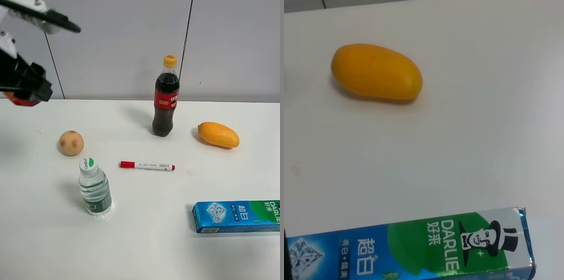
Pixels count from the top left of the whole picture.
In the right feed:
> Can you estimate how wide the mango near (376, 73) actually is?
0.077 meters
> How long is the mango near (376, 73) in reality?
0.131 meters
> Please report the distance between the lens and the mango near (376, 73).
0.454 meters
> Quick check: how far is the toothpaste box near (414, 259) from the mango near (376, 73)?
0.268 meters
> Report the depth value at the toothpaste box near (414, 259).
0.292 meters
